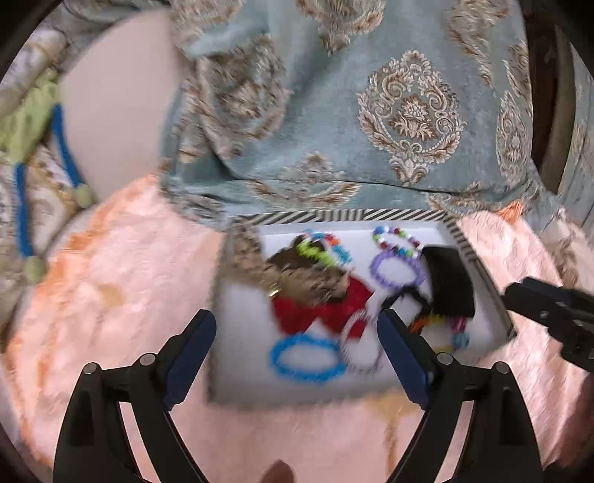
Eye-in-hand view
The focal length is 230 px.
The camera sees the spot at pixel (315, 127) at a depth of 34.4 centimetres.
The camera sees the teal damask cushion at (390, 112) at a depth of 31.7 centimetres.
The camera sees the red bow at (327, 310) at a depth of 21.7 centimetres.
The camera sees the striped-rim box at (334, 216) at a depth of 30.4 centimetres.
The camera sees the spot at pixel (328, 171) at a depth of 36.2 centimetres.
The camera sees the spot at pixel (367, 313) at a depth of 23.1 centimetres.
